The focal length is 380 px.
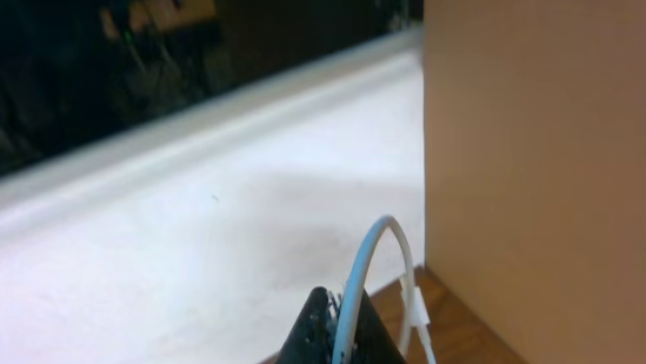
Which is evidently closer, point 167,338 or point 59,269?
point 59,269

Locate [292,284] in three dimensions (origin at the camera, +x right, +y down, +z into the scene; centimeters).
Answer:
(-4.0, 13.5, 50.2)

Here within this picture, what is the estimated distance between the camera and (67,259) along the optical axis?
0.333 m

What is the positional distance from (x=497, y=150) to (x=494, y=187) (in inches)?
1.92

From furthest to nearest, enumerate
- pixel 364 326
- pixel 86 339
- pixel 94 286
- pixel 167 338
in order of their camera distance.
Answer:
pixel 167 338 → pixel 86 339 → pixel 94 286 → pixel 364 326

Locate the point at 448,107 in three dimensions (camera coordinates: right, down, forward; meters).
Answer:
(0.142, -0.083, 0.428)

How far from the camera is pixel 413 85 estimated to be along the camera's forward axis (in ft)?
1.444

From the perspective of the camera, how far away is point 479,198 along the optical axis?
44.9cm

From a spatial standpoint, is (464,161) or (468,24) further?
(464,161)

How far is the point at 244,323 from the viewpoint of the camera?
0.491 metres

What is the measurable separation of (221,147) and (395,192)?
25.5cm

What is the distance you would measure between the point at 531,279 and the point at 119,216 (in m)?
0.440

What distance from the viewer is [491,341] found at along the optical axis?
1.742 ft

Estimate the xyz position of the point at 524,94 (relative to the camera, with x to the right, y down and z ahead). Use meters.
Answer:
(0.180, -0.078, 0.338)

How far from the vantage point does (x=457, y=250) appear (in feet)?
1.763

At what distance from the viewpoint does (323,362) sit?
0.217 ft

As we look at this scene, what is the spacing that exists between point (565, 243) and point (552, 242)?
0.045 ft

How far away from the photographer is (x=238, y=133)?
0.367m

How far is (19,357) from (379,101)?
1.422 feet

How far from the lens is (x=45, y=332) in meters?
0.354

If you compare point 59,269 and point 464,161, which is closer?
point 59,269

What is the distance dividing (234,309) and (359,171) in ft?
0.748

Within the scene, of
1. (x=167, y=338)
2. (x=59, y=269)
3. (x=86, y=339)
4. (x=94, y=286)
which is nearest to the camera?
(x=59, y=269)
